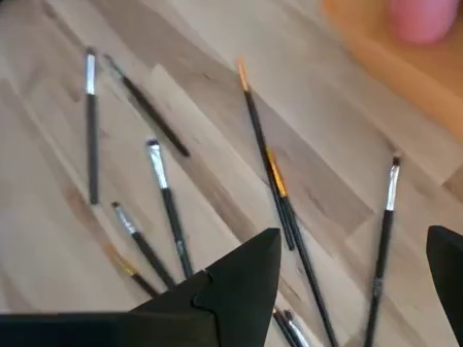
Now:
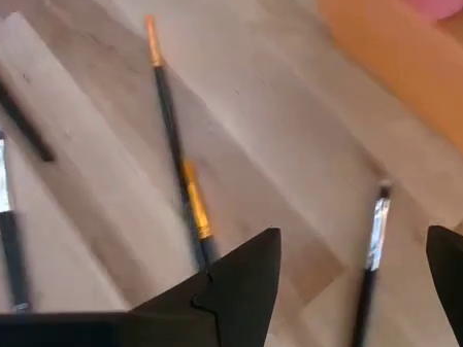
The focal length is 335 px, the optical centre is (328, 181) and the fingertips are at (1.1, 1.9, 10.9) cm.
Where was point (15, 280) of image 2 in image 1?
[174, 228]
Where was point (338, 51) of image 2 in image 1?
[361, 68]
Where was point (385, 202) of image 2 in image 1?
[396, 168]
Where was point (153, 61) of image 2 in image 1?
[243, 87]
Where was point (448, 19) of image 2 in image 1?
[435, 43]
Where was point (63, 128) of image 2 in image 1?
[193, 135]
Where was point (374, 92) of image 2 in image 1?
[387, 94]
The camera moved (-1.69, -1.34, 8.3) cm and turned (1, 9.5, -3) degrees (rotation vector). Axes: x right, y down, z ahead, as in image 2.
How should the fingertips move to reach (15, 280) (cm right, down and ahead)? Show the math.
Same point in image 1: (174, 228)
Lens distortion: small
Without the rotation = (174, 228) rotated by (-1, -9.5, 3) degrees = (97, 228)
Shift in x = 97 - 15 = 82 px
Pixels from centre = 97 - 328 = -231 px
Depth = (focal length * move right - pixels from centre * move ahead) / shift = (335 * (-1.69) - (-231) * 8.3) / 82 = (-566.15 - (-1917.3)) / 82 = 1351.15 / 82 = 16.5 cm
Right of the camera: about -15.6 cm
Down from the camera: about 5.0 cm
From the fingertips = (right, down, depth) - fingertips = (-15.6, 5.0, 16.5) - (1.1, 1.9, 10.9) = (-16.7, 3.1, 5.6) cm
Would closing now pinch that exact spot? no
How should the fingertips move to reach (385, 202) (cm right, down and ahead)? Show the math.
Same point in image 1: (396, 168)
Lens distortion: small
Without the rotation = (396, 168) rotated by (-1, -9.5, 3) degrees = (340, 176)
Shift in x = 340 - 385 = -45 px
Pixels from centre = 340 - 328 = 12 px
Depth = (focal length * move right - pixels from centre * move ahead) / shift = (335 * (-1.69) - 12 * 8.3) / (-45) = (-566.15 - 99.6) / (-45) = -665.75 / (-45) = 14.8 cm
Right of the camera = (x - centre x) * depth / focal length = (385 - 328) * 14.8 / 335 = 2.5 cm
Down from the camera = (y - centre y) * depth / focal length = (202 - 181) * 14.8 / 335 = 0.9 cm
From the fingertips = (right, down, depth) - fingertips = (2.5, 0.9, 14.8) - (1.1, 1.9, 10.9) = (1.4, -1.0, 3.9) cm
Would closing now pinch that exact spot? no
